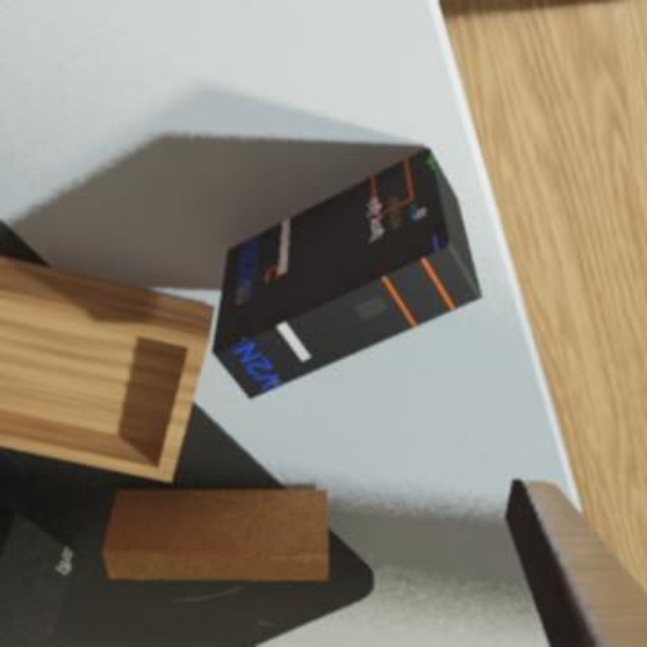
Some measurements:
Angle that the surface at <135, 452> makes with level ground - 90°
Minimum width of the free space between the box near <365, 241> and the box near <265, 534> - 8.0 cm
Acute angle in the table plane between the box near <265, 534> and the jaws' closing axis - 4°
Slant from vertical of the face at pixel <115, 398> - 90°
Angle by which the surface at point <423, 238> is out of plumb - 0°
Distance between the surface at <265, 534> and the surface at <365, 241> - 12.0 cm
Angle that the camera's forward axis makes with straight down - 36°
